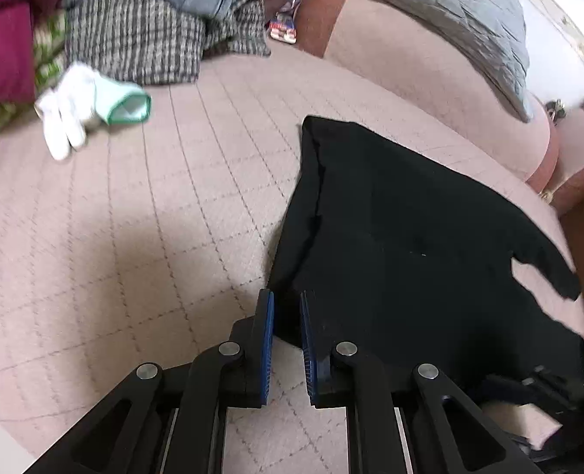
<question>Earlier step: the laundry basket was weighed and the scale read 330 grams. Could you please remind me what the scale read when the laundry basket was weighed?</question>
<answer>The scale read 330 grams.</answer>
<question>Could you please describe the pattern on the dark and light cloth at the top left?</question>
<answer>A checked pattern</answer>
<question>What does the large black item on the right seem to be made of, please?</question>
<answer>Soft fabric</answer>
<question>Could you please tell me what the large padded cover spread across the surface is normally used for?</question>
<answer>It is normally used to cover a bed and keep people warm.</answer>
<question>How far back from the lens is the white glove at (75, 112) (cm)? Digits only.</question>
<answer>15.2</answer>
